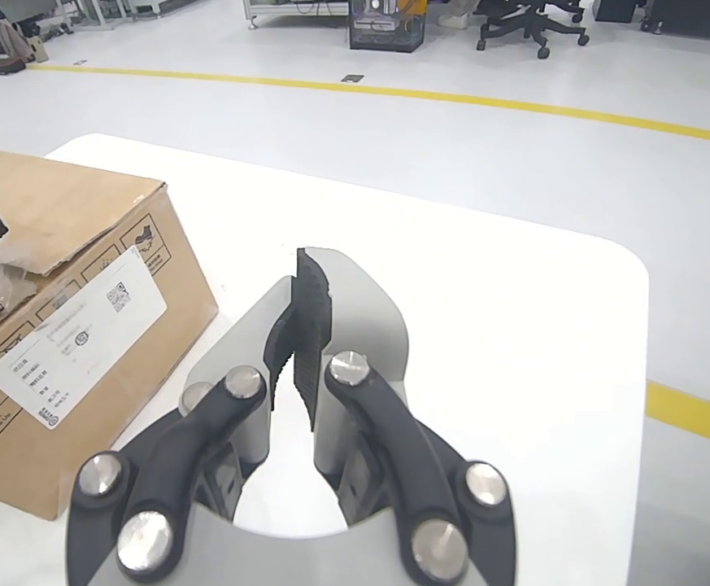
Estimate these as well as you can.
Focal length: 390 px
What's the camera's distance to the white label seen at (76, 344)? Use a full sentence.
The photo places the white label seen at (76, 344) at a depth of 0.260 m.
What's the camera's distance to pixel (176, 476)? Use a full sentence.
The photo places pixel (176, 476) at a depth of 0.065 m.
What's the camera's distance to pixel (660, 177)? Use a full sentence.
The photo places pixel (660, 177) at a depth of 1.581 m.
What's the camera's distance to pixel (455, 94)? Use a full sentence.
The photo places pixel (455, 94) at a depth of 2.131 m.
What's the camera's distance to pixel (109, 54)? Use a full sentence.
The photo places pixel (109, 54) at a depth of 3.035 m.
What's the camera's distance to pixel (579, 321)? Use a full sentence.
The photo places pixel (579, 321) at a depth of 0.388 m.
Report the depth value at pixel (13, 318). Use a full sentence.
The camera is separated from pixel (13, 318) by 0.213 m.
